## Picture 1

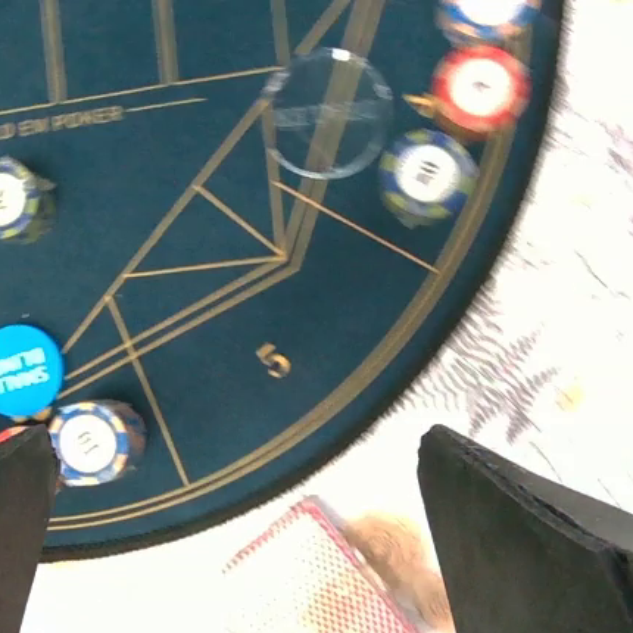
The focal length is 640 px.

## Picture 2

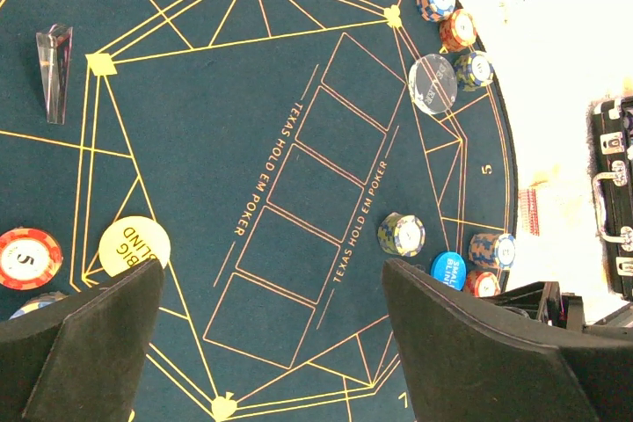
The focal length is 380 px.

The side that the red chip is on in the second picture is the left.
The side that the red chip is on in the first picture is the right.
